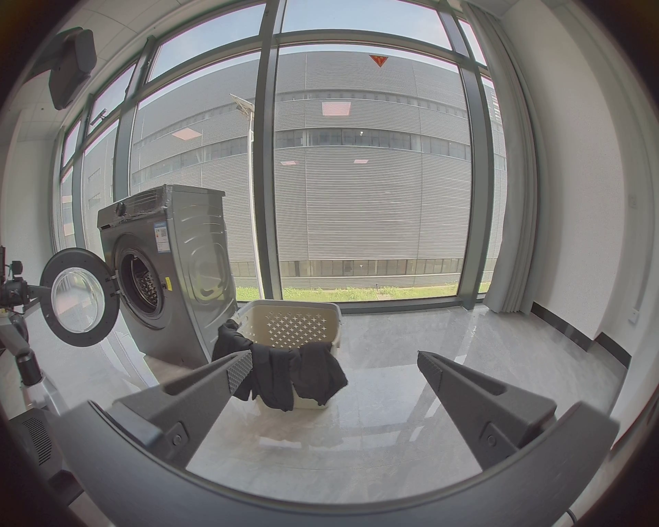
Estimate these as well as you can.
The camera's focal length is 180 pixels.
Q: Out of point 450,339 and point 332,277, which is closer in?
A: That's point 450,339.
Q: How far from the camera would you say point 362,147 is (centimeters)?
A: It's about 99.2 centimeters away.
Q: How far is point 479,222 from me, looking through this camera (centimeters)?
A: Looks like 102.2 centimeters.
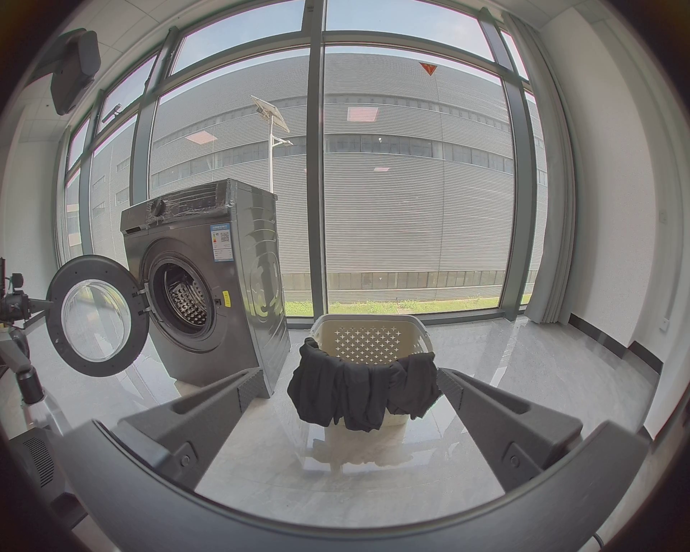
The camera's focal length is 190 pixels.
Q: Out of point 272,271 and the grey washing machine at 208,281, which is closer in?
A: That's the grey washing machine at 208,281.
Q: How far from the camera would you say the black garment at 359,392 is (centimeters)?
A: It's about 44.9 centimeters away.
Q: How far is the white laundry basket at 369,336 from me, looking through this camera (centimeters)?
A: Looks like 71.5 centimeters.
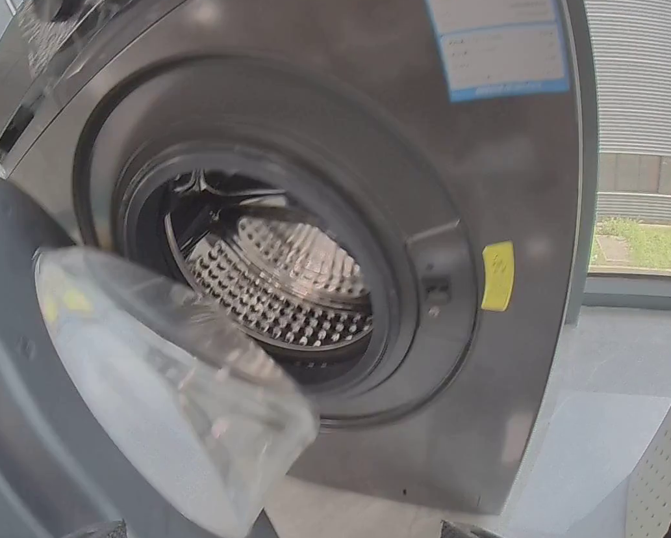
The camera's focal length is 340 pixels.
Q: Out of point 80,143 and point 446,423, which is closer in?
A: That's point 80,143.
Q: How far from the camera would you say point 429,215 is (centimeters)?
A: It's about 23.4 centimeters away.
Q: How far is point 369,219 from me, looking through this camera (centimeters)?
A: Looks like 25.4 centimeters.
